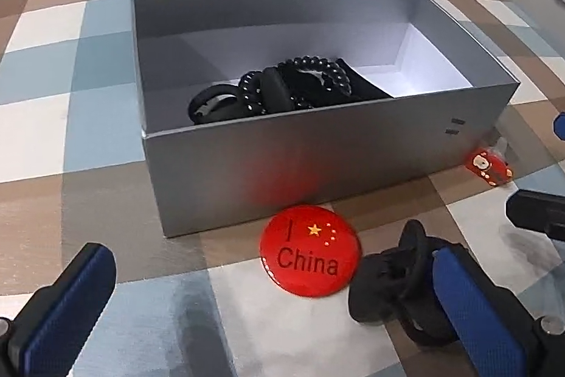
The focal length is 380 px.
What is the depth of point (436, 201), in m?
0.19
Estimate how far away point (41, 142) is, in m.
0.18
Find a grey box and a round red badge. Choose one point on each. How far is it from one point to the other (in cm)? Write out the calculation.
Grey box: at (241, 169), depth ≈ 13.8 cm
Round red badge: at (308, 246), depth ≈ 15.6 cm
Difference in the image plane ≈ 4.4 cm
Depth difference = 15.6 - 13.8 = 1.8 cm
Distance = √(difference in the image plane² + depth difference²) = √(4.4² + 1.8²) = 4.8 cm
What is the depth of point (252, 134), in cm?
12.5
